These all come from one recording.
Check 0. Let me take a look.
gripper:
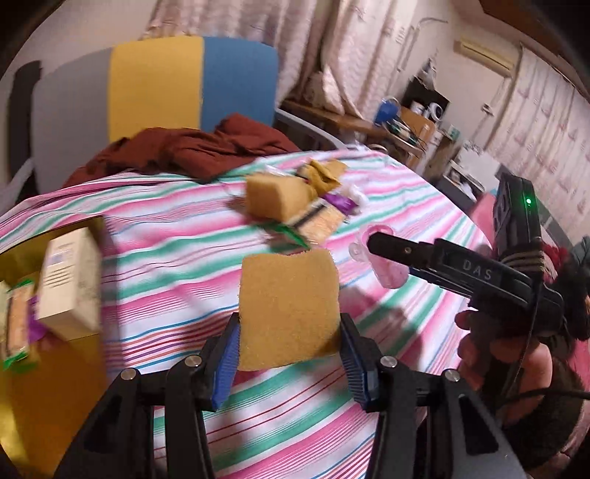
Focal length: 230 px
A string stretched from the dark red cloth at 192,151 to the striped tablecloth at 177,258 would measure 206 mm.
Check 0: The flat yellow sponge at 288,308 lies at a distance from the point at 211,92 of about 954 mm.
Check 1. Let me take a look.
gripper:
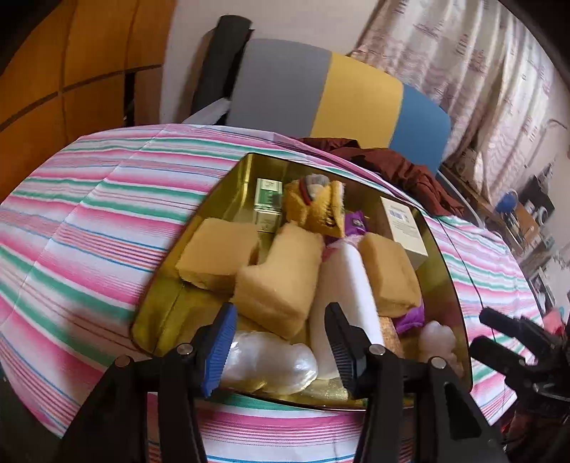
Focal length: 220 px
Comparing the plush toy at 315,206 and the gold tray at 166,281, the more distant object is the plush toy.
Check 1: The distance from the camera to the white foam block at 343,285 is 152 mm.
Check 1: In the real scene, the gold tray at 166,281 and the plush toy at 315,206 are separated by 147 mm, point to point.
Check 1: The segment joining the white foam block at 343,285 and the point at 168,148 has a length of 393 mm.
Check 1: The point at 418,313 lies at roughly 180 mm from the camera.
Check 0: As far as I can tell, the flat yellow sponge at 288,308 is 110 mm from the camera.
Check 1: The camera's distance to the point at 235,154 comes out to 372 mm.
